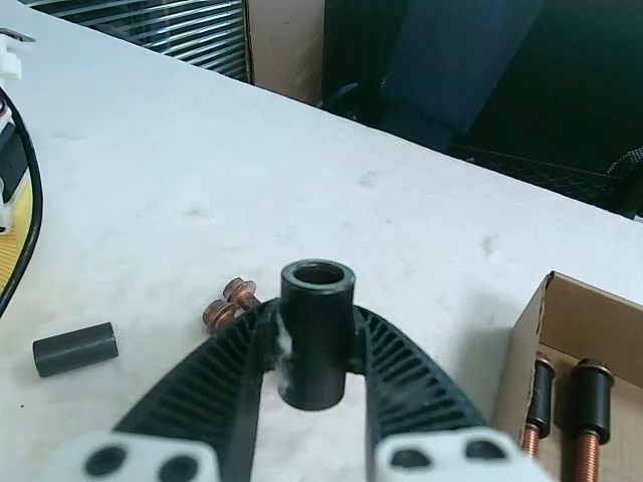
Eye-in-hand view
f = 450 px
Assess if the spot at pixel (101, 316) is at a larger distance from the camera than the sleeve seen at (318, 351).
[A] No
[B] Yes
B
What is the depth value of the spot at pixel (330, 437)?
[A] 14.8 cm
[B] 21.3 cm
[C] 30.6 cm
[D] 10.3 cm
B
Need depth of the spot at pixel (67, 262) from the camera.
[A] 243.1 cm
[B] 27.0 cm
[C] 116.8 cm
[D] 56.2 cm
B
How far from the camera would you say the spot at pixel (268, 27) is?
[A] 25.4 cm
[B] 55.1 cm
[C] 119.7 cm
C
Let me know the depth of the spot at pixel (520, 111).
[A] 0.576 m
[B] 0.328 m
A
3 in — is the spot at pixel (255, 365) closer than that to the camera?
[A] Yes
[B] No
B
